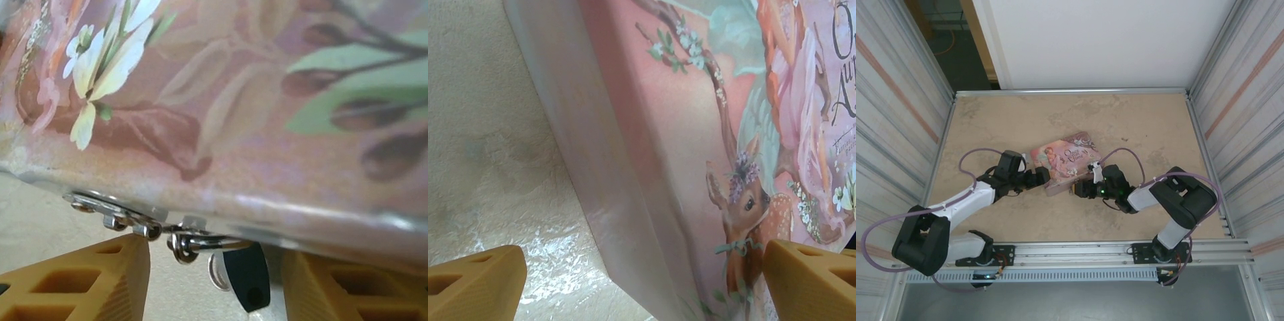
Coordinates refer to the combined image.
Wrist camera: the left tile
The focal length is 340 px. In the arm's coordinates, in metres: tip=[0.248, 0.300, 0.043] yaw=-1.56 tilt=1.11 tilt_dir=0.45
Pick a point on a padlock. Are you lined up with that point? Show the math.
Padlock: at (245, 281)
Spot straight below the gripper: (234, 249)
Offset right in the image ≈ 0.002 m
Offset up in the image ≈ -0.009 m
Image right, in the arm's axes = (cos(yaw), sin(yaw)) = (cos(-1.56), sin(-1.56)) = (0.011, -1.000)
Image up, in the arm's axes = (-sin(yaw), cos(yaw)) = (1.000, 0.011)
Move = offset right · image right + offset up · image up = 0.002 · (0.011, -1.000) + (-0.009) · (1.000, 0.011) = (-0.009, -0.002) m
Target = tip + move = (0.248, 0.300) + (-0.009, -0.002) = (0.239, 0.298) m
Length of the move = √((-0.009)² + (-0.002)²) = 0.009 m
Lined up (within 0.02 m)? 0.009 < 0.02, so yes
